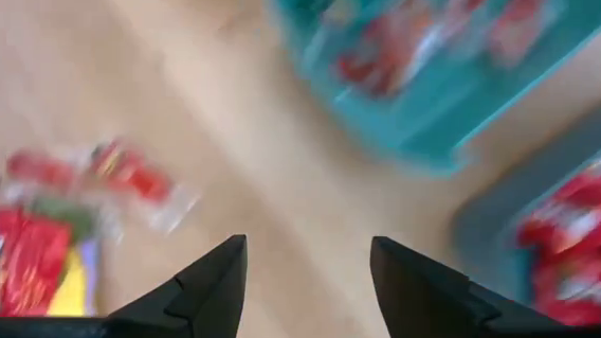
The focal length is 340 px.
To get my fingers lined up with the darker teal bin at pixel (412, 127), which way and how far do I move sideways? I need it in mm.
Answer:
80 mm right
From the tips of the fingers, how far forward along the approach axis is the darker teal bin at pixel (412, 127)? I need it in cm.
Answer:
~13.4 cm
